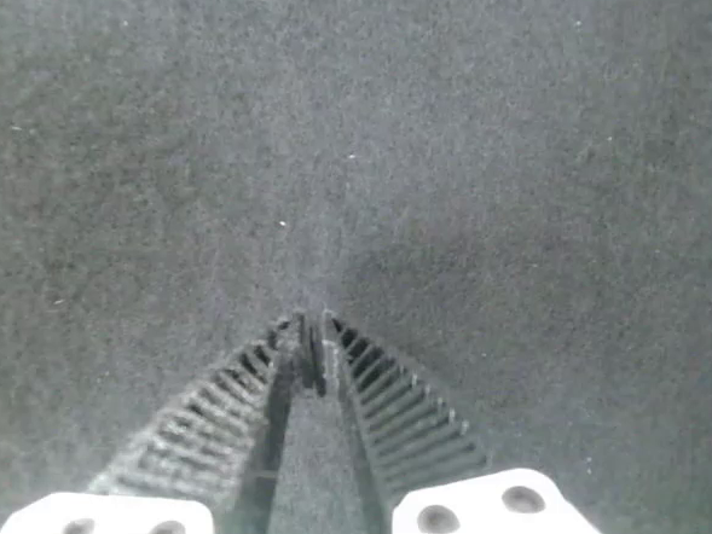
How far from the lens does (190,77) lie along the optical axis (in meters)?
0.136

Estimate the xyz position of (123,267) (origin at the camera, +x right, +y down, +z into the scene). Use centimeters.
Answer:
(-6.0, 0.0, 14.2)

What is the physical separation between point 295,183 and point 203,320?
1.70 inches

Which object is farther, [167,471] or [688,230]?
[688,230]

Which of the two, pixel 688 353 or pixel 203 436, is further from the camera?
pixel 688 353

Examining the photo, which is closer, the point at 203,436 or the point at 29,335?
the point at 203,436

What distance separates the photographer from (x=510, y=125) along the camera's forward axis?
0.137m

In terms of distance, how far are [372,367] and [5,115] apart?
0.113m

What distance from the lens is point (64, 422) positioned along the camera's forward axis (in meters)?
0.146

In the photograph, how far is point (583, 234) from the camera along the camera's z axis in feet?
0.460

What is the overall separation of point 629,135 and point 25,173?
0.500 ft

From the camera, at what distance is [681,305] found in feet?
0.467

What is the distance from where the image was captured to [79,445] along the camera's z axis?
14.7cm

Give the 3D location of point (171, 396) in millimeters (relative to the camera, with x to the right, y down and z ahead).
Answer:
(-48, 34, 144)

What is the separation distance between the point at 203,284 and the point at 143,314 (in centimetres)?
1.8

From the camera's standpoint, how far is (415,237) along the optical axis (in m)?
0.140

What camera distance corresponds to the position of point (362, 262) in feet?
0.463

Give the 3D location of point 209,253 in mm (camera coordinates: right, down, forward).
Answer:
(-38, -4, 141)

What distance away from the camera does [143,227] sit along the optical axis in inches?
5.53

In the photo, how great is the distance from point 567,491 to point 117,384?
0.400 ft

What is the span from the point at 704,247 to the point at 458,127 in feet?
0.228
